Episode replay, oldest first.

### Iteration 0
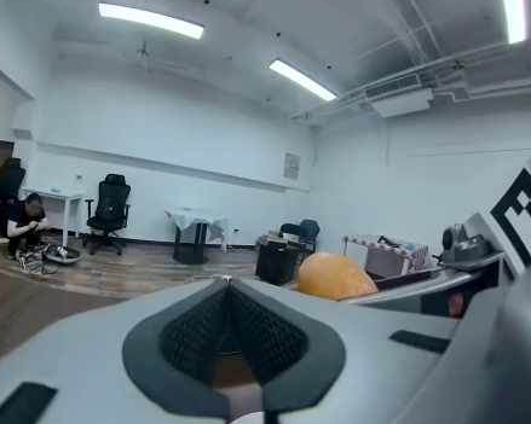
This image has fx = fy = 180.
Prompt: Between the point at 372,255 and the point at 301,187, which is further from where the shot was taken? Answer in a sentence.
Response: Depth comparison of the point at 301,187 and the point at 372,255: the farther is the point at 301,187.


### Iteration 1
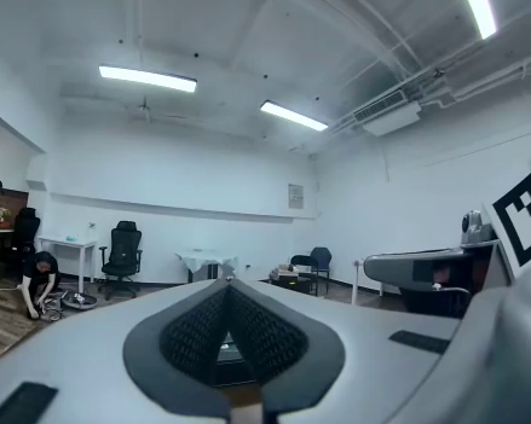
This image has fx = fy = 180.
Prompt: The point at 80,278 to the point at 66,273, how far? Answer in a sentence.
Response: The point at 66,273 lies at a distance from the point at 80,278 of about 0.76m.

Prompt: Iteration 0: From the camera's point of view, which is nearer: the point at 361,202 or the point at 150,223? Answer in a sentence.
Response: Comparing the point at 361,202 with the point at 150,223, the nearer to the camera is the point at 150,223.

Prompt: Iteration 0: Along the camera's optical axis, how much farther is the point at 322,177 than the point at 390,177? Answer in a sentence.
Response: With the point at 390,177 set to zero depth, the point at 322,177 sits at 1.20m.

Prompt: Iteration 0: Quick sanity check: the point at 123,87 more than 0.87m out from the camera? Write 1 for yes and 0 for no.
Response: 1

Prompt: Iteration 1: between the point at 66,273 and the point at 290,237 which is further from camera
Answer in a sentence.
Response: In terms of distance to the camera, between the point at 66,273 and the point at 290,237 the larger belongs to the point at 290,237.

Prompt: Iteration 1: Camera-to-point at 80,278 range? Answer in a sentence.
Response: The distance between the camera and the point at 80,278 comes out to 1.79m.

